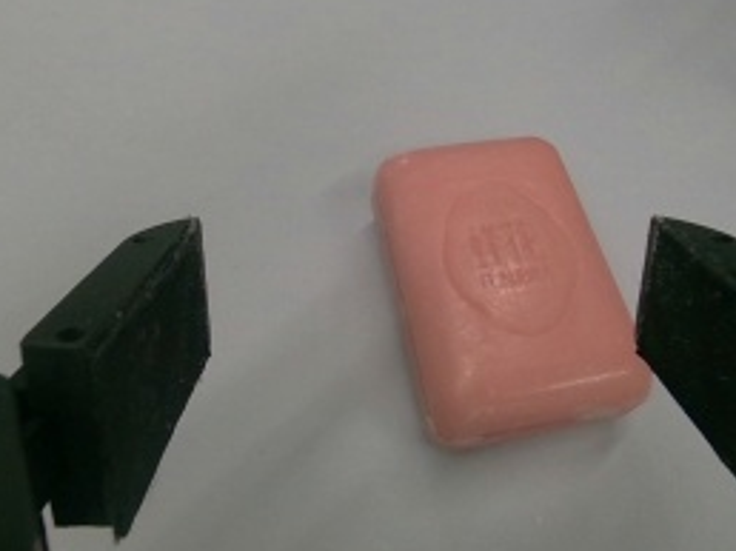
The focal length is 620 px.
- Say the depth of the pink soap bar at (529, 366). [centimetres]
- Roughly 13.7 centimetres
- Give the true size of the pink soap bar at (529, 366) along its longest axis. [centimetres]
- Roughly 7.5 centimetres
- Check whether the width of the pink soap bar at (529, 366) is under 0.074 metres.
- Yes
